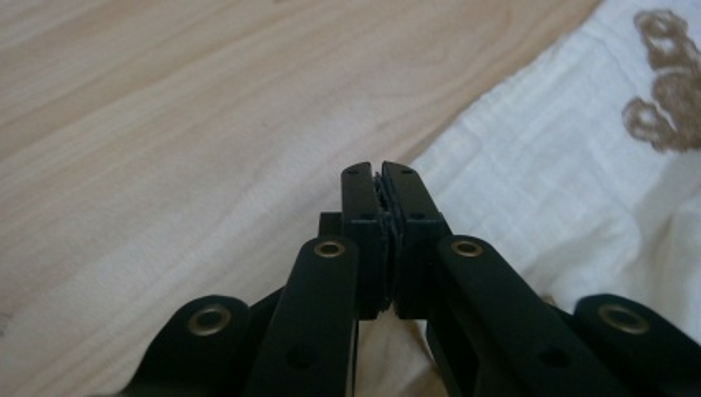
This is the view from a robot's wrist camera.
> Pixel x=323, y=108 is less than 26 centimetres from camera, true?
yep
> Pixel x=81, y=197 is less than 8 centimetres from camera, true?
nope
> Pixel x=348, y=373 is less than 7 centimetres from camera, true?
yep
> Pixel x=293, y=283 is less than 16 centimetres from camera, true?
yep
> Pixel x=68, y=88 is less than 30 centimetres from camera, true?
yep
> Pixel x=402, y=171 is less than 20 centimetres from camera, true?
yep
